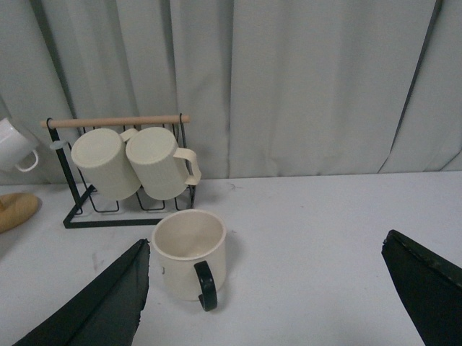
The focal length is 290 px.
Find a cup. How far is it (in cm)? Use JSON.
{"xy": [188, 239], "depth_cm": 42.4}
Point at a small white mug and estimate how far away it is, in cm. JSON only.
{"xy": [156, 158], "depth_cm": 40.5}
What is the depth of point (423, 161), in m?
0.616
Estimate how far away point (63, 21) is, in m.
0.456
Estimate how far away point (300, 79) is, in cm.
49.7
